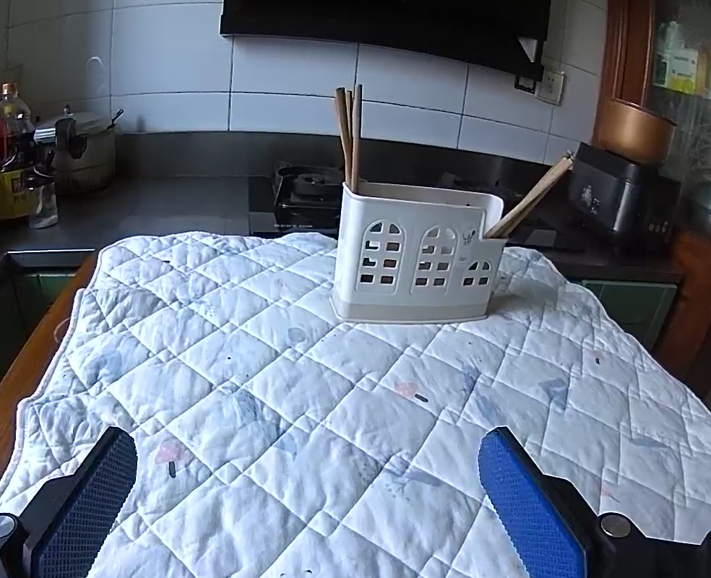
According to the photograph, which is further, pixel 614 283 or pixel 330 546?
pixel 614 283

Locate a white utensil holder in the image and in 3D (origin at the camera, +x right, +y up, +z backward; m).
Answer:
(413, 256), at (0.062, 0.034, -0.470)

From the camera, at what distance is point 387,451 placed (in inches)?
12.83

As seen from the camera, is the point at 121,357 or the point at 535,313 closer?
the point at 121,357

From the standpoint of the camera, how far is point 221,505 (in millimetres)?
258

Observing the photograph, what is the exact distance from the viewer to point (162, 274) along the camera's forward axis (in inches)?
21.22

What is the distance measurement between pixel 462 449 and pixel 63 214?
859 mm

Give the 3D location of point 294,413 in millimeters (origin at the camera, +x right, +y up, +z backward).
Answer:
(-49, -101, -351)

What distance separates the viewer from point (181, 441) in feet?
1.00

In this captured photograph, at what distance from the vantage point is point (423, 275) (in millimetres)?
485

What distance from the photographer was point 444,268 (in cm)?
48.8

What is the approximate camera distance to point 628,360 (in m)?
0.49

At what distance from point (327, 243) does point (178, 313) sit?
287 millimetres

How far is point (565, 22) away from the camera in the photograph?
3.696 ft

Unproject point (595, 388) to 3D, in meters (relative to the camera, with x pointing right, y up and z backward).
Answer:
(0.264, -0.104, -0.429)

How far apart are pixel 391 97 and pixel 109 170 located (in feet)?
2.50

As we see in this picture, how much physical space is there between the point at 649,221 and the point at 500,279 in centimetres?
63.2

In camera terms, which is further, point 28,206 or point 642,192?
point 642,192
